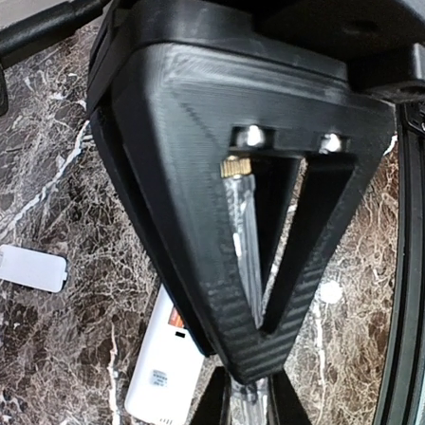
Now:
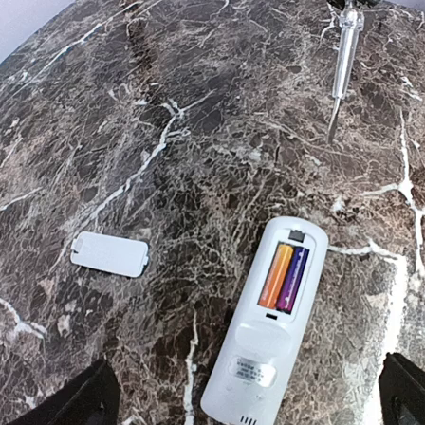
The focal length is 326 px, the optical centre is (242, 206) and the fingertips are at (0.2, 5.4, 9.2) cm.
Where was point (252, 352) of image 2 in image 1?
[165, 365]
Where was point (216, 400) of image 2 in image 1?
[138, 403]
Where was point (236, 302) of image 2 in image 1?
[149, 316]
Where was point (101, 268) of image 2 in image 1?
[23, 283]
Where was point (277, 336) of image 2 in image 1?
[185, 351]
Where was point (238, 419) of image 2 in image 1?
[157, 420]
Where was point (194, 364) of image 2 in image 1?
[115, 371]
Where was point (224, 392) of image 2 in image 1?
[144, 396]
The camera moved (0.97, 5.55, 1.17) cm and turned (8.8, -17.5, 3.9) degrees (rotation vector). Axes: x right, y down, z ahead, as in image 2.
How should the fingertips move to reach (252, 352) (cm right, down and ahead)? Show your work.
Match in image 1: (165, 365)
Lens distortion: too large to triangulate
Depth ≈ 17.4 cm
Right of the camera ≈ 0.6 cm
Down from the camera ≈ 8.4 cm
From the fingertips = (right, down, depth) - fingertips = (0.6, 8.4, 17.4) - (0.2, 5.4, 9.2) = (0.4, 3.0, 8.2) cm
Would closing now pinch that exact spot? no
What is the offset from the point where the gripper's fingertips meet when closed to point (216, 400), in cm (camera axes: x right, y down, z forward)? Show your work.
Match in image 1: (138, 403)
Lens distortion: too large to triangulate
Depth ≈ 16.4 cm
Right of the camera ≈ -1.5 cm
Down from the camera ≈ 11.2 cm
From the fingertips = (right, down, depth) - fingertips = (-1.5, 11.2, 16.4) - (0.2, 5.4, 9.2) = (-1.7, 5.8, 7.2) cm
Would closing now pinch that exact spot? no
